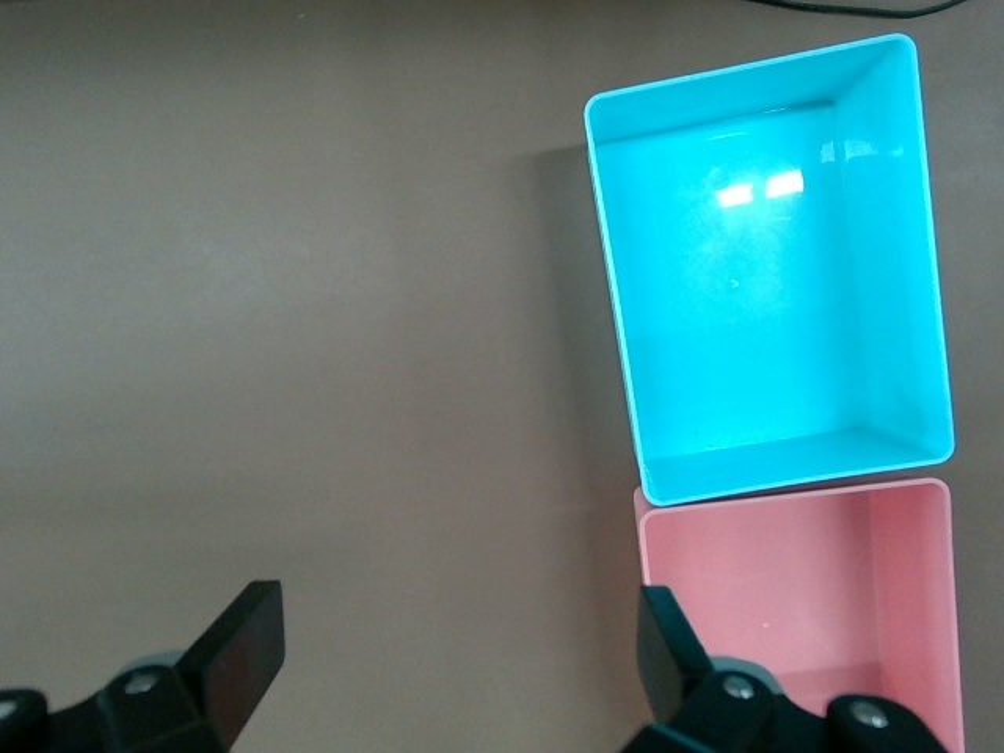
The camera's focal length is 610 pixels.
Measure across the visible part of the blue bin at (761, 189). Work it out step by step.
Physical size ≈ 32.1 cm
Edge pixels: (746, 65), (810, 481)
Size in pixels = √((810 − 746)² + (481 − 65)²) = 421 px
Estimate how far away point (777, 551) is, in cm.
57.8
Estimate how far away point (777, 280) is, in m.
0.56
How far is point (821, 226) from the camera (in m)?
0.55
